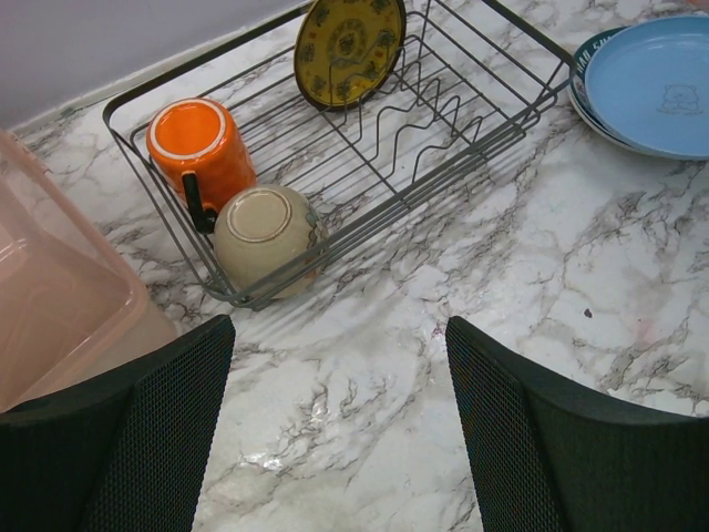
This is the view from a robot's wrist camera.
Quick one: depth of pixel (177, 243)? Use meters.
That's 0.473 m.

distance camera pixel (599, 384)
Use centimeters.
Around 40.1 cm.

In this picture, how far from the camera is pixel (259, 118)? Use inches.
The depth is 20.6 in.

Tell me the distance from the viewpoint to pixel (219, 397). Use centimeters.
About 13.7 cm from the camera.

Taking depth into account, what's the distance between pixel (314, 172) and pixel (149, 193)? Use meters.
It's about 0.193 m.

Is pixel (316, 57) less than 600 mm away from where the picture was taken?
yes

